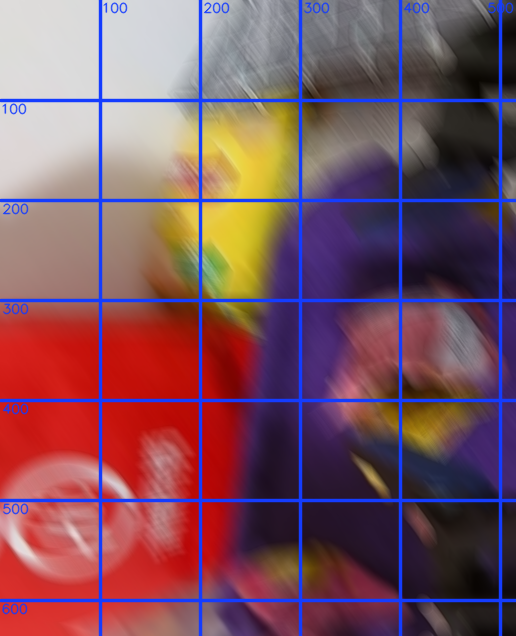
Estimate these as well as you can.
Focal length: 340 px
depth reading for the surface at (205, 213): 0.24 m
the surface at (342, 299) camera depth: 0.21 m
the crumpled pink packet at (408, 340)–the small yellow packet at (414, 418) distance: 0.03 m
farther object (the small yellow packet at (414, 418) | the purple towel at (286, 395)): the purple towel
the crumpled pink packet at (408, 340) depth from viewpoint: 0.13 m
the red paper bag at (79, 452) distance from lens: 0.15 m
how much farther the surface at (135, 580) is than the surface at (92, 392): 0.03 m
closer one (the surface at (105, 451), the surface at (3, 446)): the surface at (3, 446)
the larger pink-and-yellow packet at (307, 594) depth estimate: 0.16 m
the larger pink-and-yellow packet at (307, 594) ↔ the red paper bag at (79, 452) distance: 0.16 m
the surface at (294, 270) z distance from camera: 0.21 m
